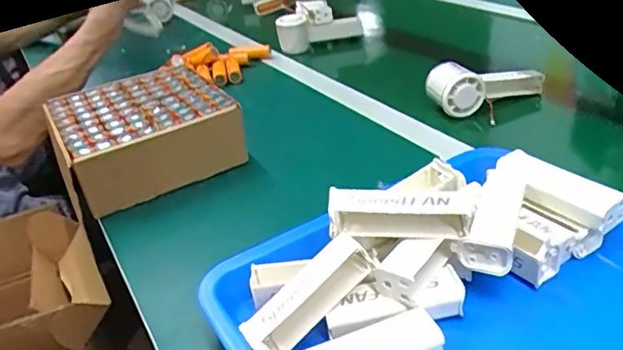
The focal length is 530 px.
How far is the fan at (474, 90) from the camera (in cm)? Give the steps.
Edges: (425, 80), (542, 92)
Actual size ≈ 15.6 cm
Size in pixels = sqrt((542 - 425)^2 + (92 - 80)^2) = 118 px
Distance = focal length * actual size / size in pixels = 530 * 15.6 / 118 = 70.1 cm
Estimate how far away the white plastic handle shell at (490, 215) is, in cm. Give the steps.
Edges: (497, 167), (478, 272)
Actual size ≈ 8.6 cm
Size in pixels = sqrt((497 - 478)^2 + (272 - 167)^2) = 107 px
Distance = focal length * actual size / size in pixels = 530 * 8.6 / 107 = 42.6 cm
